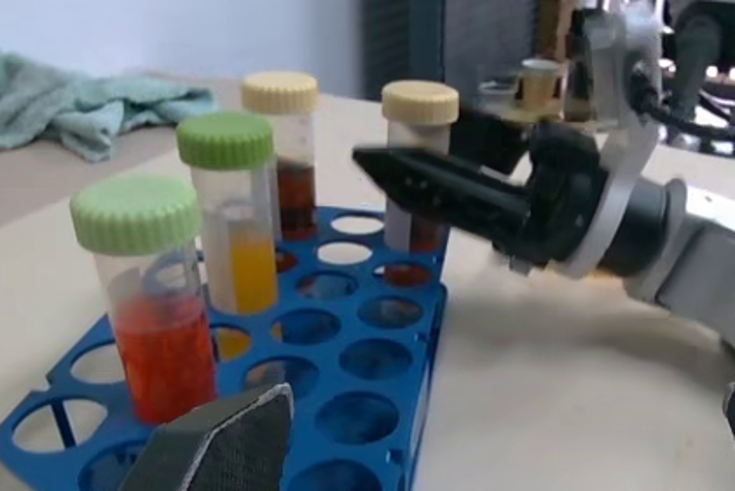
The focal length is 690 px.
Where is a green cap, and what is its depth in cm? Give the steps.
Location: (124, 215)
Edge pixels: (73, 219), (198, 211)
Span in pixels = sqrt((198 - 73)^2 + (219 - 211)^2) = 125 px
Real span ≈ 3.3 cm
Depth = focal length * real span / span in pixels = 690 * 3.3 / 125 = 18.2 cm
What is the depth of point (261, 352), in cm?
26.1
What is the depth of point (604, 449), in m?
0.289
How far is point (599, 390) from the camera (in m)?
0.324
